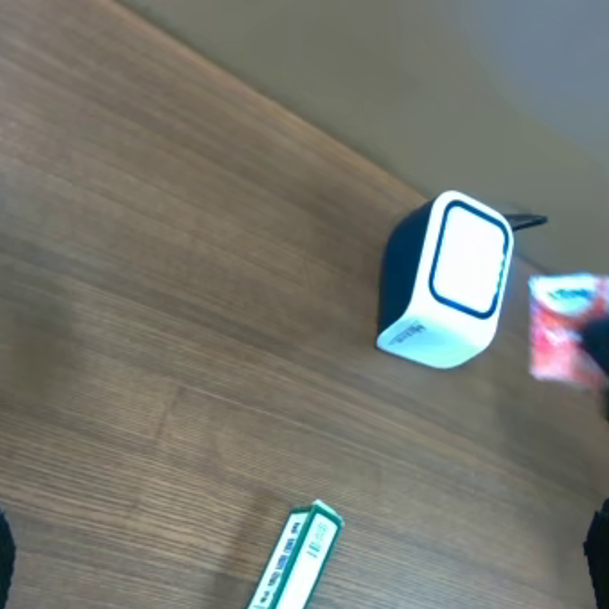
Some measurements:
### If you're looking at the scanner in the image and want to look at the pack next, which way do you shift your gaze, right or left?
right

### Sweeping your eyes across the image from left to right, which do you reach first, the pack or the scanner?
the scanner

